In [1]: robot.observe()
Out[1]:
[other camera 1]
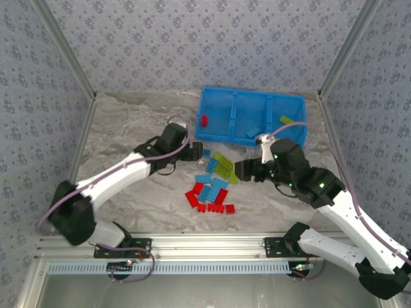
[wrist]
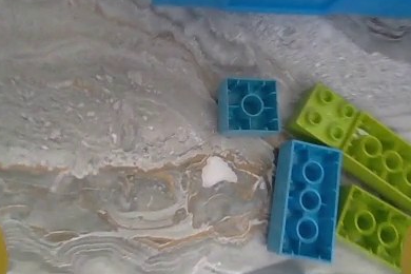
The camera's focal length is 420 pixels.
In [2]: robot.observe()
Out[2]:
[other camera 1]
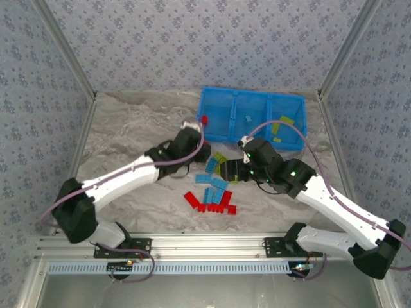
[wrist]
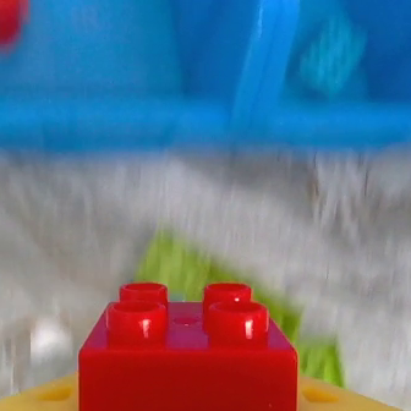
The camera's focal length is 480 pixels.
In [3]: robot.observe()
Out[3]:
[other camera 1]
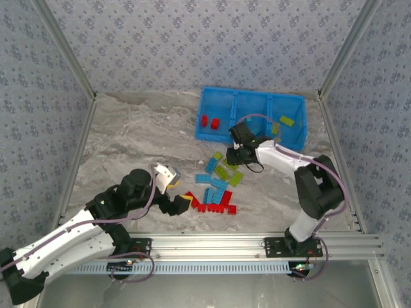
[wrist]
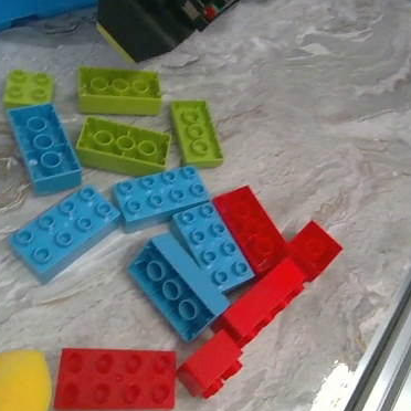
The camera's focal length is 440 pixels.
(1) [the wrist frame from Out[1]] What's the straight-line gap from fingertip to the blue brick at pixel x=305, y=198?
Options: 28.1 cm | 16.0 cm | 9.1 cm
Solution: 16.0 cm
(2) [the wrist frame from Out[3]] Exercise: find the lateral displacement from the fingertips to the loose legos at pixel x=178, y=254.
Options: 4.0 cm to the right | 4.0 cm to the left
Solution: 4.0 cm to the left
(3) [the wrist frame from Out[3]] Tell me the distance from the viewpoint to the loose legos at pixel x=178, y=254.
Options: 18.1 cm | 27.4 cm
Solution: 27.4 cm
